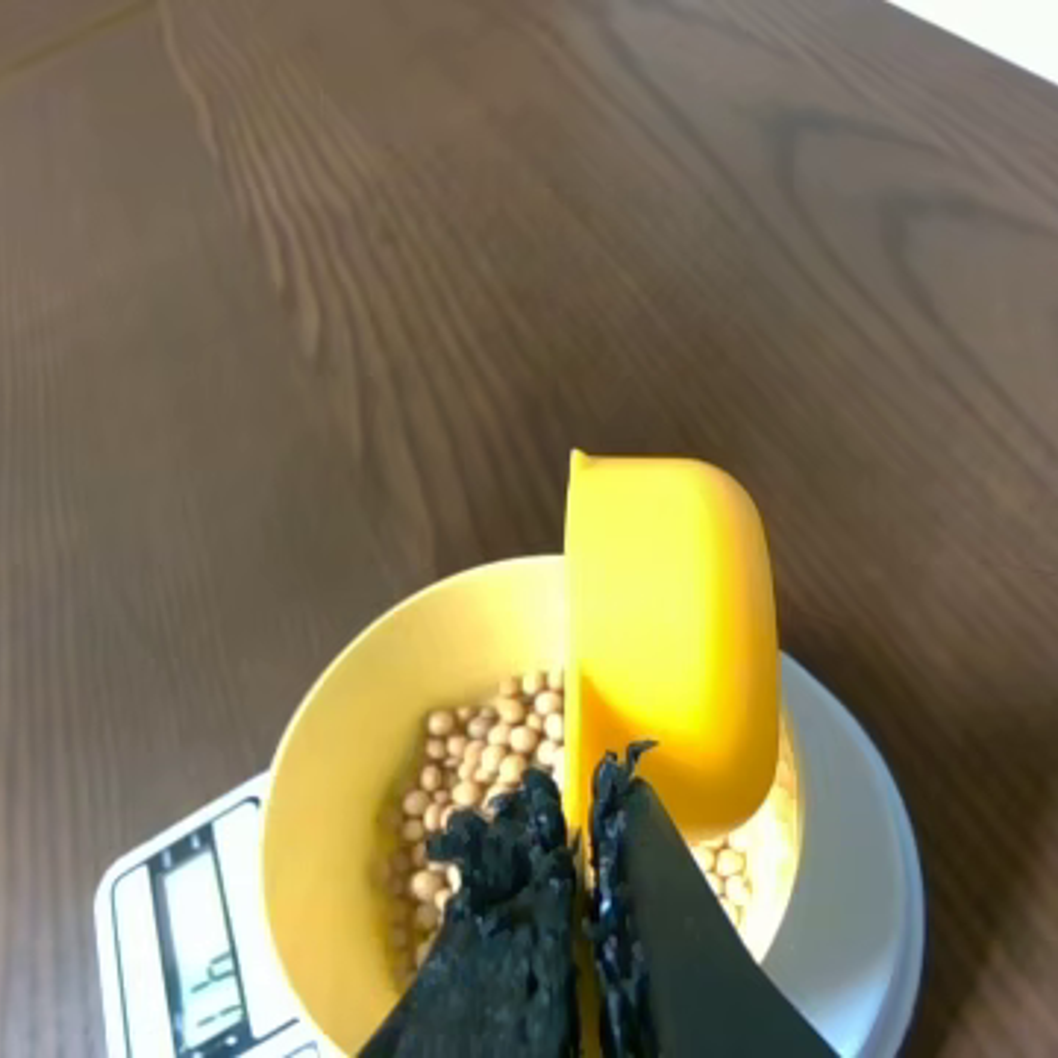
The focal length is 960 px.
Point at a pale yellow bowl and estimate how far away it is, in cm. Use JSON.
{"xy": [477, 630], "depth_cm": 24.7}
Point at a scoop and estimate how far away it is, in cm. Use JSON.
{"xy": [671, 674], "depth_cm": 12.9}
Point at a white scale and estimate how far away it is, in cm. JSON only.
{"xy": [195, 994], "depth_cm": 26.0}
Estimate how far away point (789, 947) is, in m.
0.209
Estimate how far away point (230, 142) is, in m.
0.587
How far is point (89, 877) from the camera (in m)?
0.310
